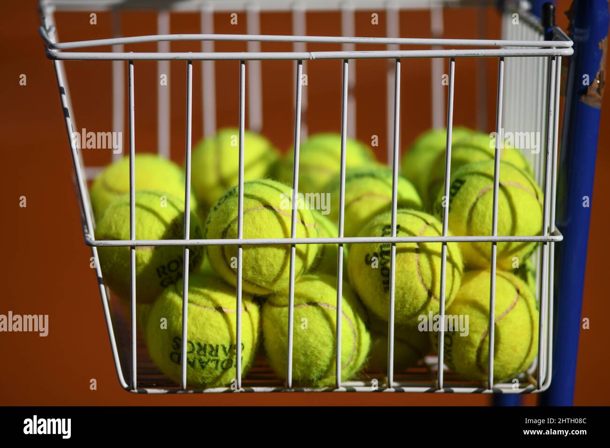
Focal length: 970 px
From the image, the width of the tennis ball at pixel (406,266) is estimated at 2.6 inches.
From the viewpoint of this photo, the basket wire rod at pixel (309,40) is 20.6 inches away.
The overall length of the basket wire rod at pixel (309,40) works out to 11.3 inches.
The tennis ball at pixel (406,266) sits 22.3 inches from the camera.
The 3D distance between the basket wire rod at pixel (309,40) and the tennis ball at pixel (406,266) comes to 5.7 inches.
